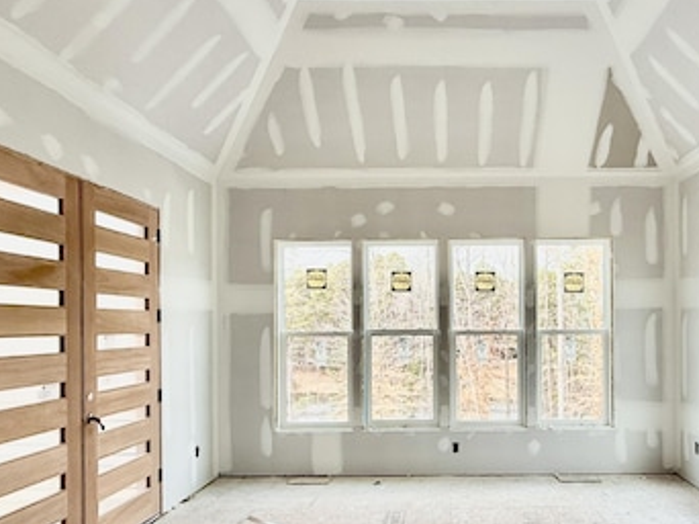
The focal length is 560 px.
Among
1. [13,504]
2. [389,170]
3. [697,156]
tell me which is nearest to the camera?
[13,504]

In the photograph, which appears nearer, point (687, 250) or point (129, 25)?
point (129, 25)

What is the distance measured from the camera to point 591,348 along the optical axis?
508 cm

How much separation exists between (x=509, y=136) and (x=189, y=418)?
12.5 feet

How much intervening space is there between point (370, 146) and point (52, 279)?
2855 mm

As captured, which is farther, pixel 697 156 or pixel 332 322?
pixel 332 322

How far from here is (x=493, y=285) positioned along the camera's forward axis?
17.4 ft

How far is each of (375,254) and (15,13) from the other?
3.19m

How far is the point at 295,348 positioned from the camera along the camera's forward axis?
18.3ft

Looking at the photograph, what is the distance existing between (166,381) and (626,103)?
4545 millimetres

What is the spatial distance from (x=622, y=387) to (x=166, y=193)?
14.4 feet

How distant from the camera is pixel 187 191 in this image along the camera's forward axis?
5194 mm

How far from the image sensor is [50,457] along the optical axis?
343cm

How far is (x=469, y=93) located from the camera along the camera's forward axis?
4840 millimetres

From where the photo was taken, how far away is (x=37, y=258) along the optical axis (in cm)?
347

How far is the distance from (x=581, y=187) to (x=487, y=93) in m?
1.32

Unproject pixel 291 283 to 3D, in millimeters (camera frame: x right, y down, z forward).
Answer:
(-520, 235, 5668)

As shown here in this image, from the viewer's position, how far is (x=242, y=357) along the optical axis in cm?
559

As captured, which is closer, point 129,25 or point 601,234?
point 129,25

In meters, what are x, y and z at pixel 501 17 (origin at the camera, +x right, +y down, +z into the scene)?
(1.22, -1.89, 4.39)

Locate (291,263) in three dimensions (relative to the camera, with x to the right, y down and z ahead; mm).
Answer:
(-519, 36, 5695)

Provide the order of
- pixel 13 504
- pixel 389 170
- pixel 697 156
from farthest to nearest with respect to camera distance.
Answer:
pixel 389 170
pixel 697 156
pixel 13 504

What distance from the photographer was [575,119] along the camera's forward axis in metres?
4.86
